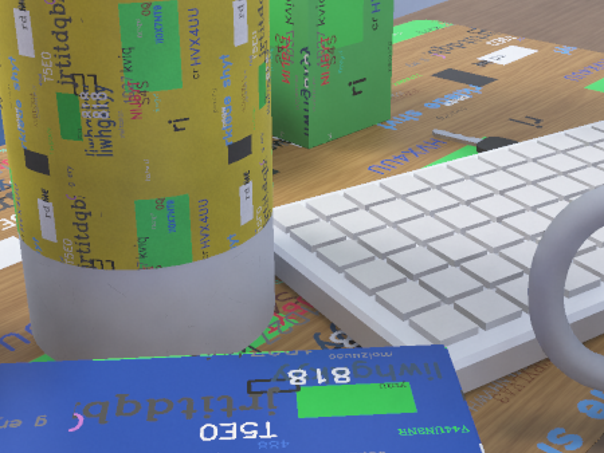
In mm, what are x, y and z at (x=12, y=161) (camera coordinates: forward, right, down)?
(294, -91, -21)

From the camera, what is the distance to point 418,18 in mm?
746

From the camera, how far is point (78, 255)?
0.951 ft

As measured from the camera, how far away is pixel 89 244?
0.287 m

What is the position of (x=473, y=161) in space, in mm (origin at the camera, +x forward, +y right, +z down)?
(426, 79, -30)

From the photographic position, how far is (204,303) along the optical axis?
0.991ft

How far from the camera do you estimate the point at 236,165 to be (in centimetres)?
29.1

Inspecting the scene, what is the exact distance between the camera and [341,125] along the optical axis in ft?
1.633

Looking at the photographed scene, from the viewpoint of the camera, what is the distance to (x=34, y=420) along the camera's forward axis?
0.801 feet

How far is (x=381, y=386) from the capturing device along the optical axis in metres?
0.255

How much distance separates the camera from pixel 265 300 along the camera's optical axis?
1.075 feet

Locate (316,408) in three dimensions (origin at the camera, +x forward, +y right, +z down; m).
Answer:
(0.247, 0.004, 0.047)
